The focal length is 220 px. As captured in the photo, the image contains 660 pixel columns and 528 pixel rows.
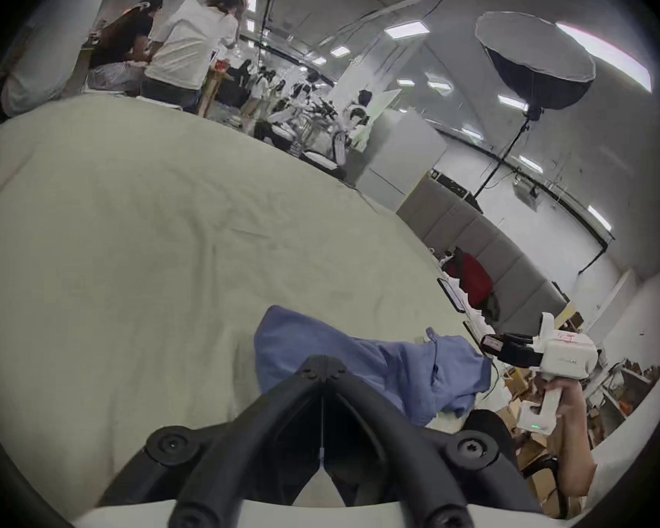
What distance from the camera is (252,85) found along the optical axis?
421.6 cm

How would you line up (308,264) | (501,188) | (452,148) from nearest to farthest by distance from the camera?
(308,264), (501,188), (452,148)

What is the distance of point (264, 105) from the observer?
15.154 feet

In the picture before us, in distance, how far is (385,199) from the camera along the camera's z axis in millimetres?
3466

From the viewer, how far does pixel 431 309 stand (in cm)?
50.4

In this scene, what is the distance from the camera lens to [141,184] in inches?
8.76

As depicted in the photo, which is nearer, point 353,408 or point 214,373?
point 353,408

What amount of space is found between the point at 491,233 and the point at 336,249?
0.890m

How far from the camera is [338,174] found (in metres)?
2.900

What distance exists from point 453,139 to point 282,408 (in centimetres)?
924.1

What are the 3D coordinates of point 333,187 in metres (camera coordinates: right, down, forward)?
(0.016, -0.332, 0.897)

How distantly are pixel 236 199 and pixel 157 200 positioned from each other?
0.144m

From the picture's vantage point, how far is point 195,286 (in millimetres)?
181

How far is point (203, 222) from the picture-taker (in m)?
0.253

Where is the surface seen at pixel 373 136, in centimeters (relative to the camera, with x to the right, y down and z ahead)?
(75.3, -215.5, 319.4)

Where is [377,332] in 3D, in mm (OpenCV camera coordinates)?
(69, 100, 301)

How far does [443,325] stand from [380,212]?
2.373 ft

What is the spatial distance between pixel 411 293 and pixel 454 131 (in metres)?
8.957

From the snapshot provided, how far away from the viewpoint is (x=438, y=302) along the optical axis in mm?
585

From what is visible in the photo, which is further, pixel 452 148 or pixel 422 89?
pixel 452 148

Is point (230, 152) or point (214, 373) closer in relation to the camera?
point (214, 373)

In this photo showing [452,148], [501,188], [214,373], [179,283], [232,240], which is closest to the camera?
[214,373]

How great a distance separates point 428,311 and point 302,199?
42.3cm
